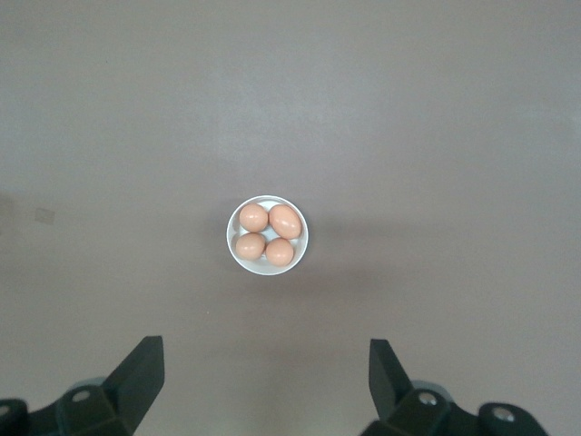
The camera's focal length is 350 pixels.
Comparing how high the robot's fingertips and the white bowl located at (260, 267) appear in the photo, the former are lower.
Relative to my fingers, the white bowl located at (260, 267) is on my left.
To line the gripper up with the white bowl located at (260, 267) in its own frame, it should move 3 centimetres left and 5 centimetres down.
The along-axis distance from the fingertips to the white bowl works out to 36 centimetres.
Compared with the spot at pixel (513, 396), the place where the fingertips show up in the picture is higher.
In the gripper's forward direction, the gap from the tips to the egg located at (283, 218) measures 35 centimetres.
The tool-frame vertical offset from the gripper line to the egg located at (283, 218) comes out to 2 centimetres up.
